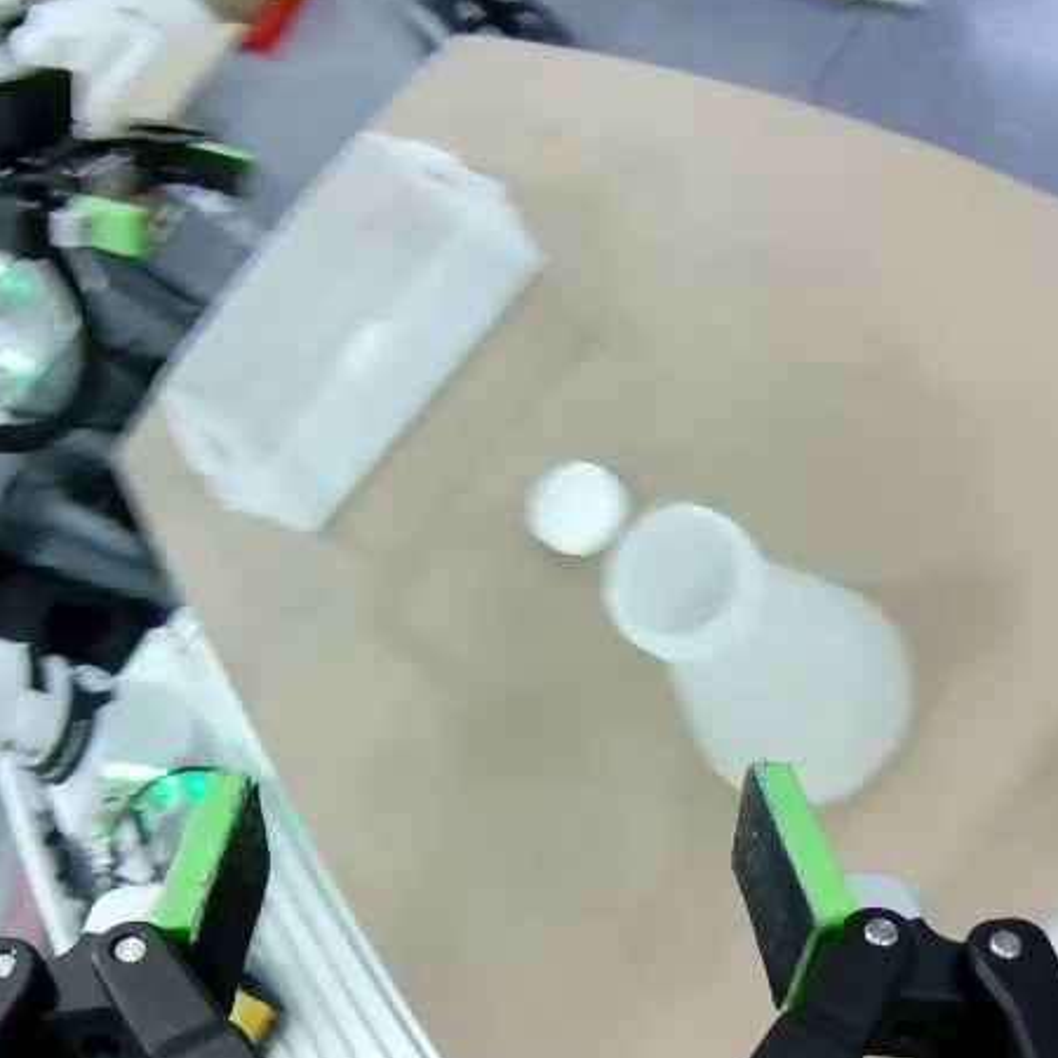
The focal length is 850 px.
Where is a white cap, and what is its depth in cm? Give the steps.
Location: (579, 501)
Edges: (556, 551), (598, 467)
Size in the image = sqrt((598 - 556)^2 + (551 - 467)^2) = 94 px
Real size: about 5.5 cm
Depth = focal length * real size / size in the image = 850 * 5.5 / 94 = 49.7 cm
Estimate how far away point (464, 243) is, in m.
0.53
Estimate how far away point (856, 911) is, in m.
0.10
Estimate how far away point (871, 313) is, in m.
0.42
